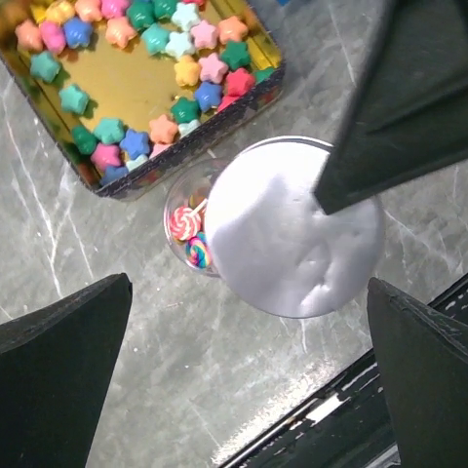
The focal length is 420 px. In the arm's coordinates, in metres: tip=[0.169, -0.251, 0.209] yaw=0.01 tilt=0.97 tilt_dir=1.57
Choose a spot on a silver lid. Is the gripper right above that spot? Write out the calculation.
Silver lid: at (294, 253)
Where the gripper would land: (250, 282)
Gap right in the image ~ 0.020 m
Gap up in the image ~ 0.014 m
Image right, in the arm's axes = (cos(yaw), sin(yaw)) = (cos(0.01), sin(0.01)) = (1.000, 0.010)
Image up, in the arm's axes = (-sin(yaw), cos(yaw)) = (-0.010, 1.000)
Move = gap right * image right + gap up * image up = 0.020 * (1.000, 0.010) + 0.014 * (-0.010, 1.000) = (0.020, 0.014) m
Target = tip + move = (0.169, -0.251) + (0.020, 0.014) = (0.189, -0.237) m
Distance to move = sqrt(0.020**2 + 0.014**2) = 0.024 m
Lined up (within 0.02 m)? 0.024 >= 0.02, so no
